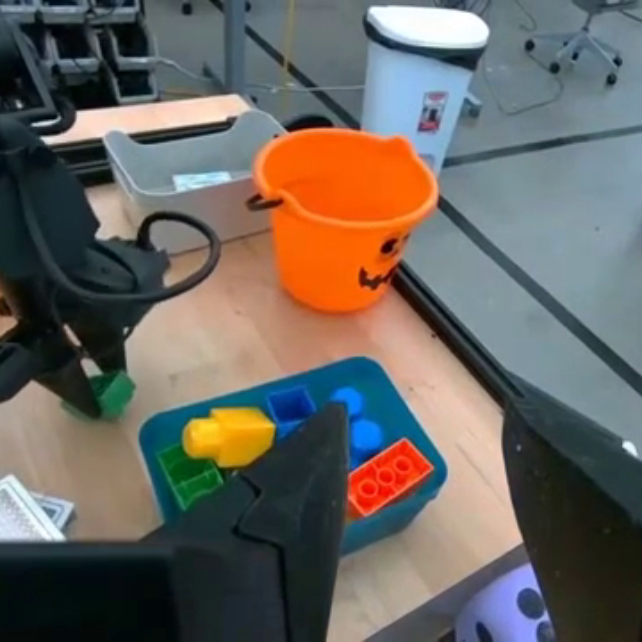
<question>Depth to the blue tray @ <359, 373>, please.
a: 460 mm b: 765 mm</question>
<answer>a</answer>
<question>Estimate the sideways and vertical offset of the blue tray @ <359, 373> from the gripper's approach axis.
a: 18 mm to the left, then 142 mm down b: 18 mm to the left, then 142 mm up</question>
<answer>a</answer>
